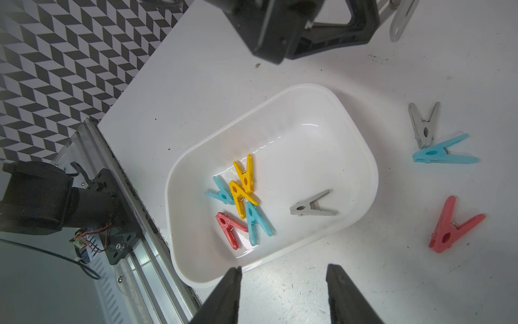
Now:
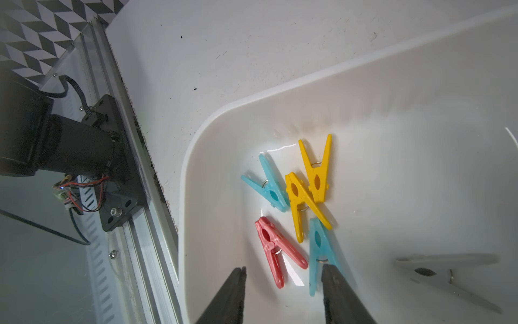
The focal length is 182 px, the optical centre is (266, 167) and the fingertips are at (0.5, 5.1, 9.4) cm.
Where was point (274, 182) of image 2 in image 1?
[223, 189]
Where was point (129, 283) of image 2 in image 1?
[135, 296]
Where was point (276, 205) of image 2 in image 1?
[226, 202]
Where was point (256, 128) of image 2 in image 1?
[208, 161]
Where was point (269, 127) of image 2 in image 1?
[215, 158]
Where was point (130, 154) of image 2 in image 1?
[126, 204]
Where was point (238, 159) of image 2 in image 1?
[201, 182]
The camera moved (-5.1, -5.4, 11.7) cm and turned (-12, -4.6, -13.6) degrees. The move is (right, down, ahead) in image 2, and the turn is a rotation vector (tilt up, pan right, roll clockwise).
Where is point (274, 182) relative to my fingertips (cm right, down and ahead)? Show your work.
In image 1: (223, 189)
Lens distortion: small
Corrected for the turn = (223, 189) rotated by (12, 4.6, 13.6) degrees = (239, 142)
Disparity in y = 142 - 182 = -40 px
Pixels from centre = 142 - 167 = -25 px
Depth = (focal length * move down - pixels from centre * move ahead) / disparity = (182 * (-5.4) - (-25) * 11.7) / (-40) = (-982.8 - (-292.5)) / (-40) = -690.3 / (-40) = 17.3 cm
Right of the camera = (x - centre x) * depth / focal length = (274 - 266) * 17.3 / 182 = 0.8 cm
Down from the camera = (y - centre y) * depth / focal length = (182 - 167) * 17.3 / 182 = 1.4 cm
Offset = (right, down, depth) - fingertips = (0.8, 1.4, 17.3) - (0.5, 5.1, 9.4) = (0.3, -3.7, 7.9) cm
Between the fingers? no
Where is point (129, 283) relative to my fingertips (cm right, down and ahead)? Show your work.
In image 1: (135, 296)
Lens distortion: small
Corrected for the turn = (135, 296) rotated by (12, 4.6, 13.6) degrees = (148, 214)
Disparity in y = 214 - 283 = -69 px
Pixels from centre = 214 - 167 = 47 px
Depth = (focal length * move down - pixels from centre * move ahead) / disparity = (182 * (-5.4) - 47 * 11.7) / (-69) = (-982.8 - 549.9) / (-69) = -1532.7 / (-69) = 22.2 cm
Right of the camera ≈ -16.9 cm
Down from the camera ≈ 13.3 cm
Offset = (right, down, depth) - fingertips = (-16.9, 13.3, 22.2) - (0.5, 5.1, 9.4) = (-17.4, 8.2, 12.8) cm
Between the fingers? no
